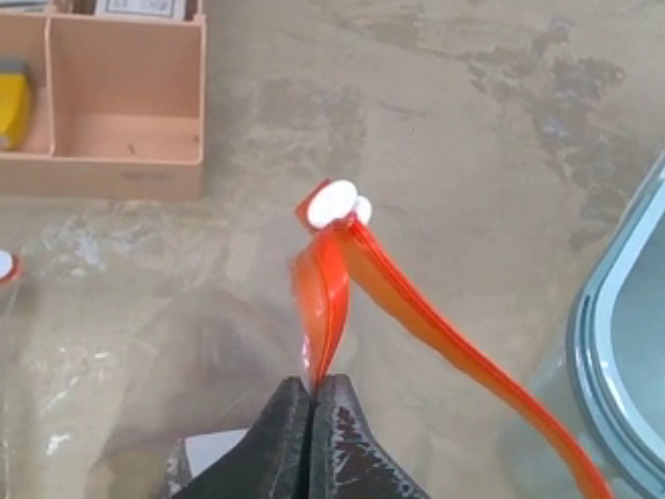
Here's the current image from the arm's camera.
Q: How far does the camera sit from the point at 550,328? No need to be exact. Use a full sentence.
A: The point at 550,328 lies at roughly 19 inches from the camera.
Q: Say the depth of the point at 326,126. No need to be exact. Use a full sentence.
A: The camera's distance to the point at 326,126 comes out to 21 inches.
Q: What's the distance to the point at 427,407 from the camera position? No need to be exact. Use a full sentence.
A: The depth of the point at 427,407 is 18 inches.
